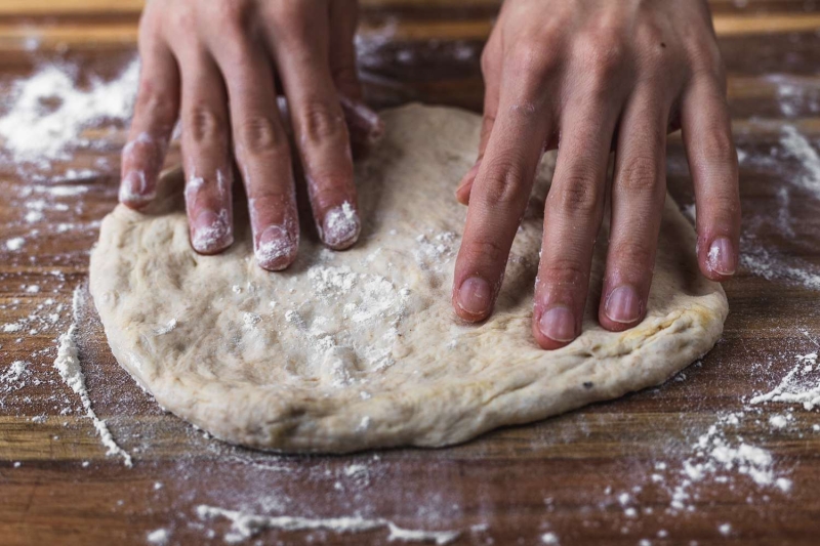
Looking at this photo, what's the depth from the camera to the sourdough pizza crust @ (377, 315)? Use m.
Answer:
0.424
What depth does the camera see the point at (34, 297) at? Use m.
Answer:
0.464
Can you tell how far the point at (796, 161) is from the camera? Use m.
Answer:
0.534
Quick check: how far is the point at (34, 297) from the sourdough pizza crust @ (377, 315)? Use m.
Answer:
0.148
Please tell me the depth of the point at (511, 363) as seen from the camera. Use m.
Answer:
0.395
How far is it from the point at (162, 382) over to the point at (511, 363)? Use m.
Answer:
0.123
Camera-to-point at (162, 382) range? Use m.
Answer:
0.399
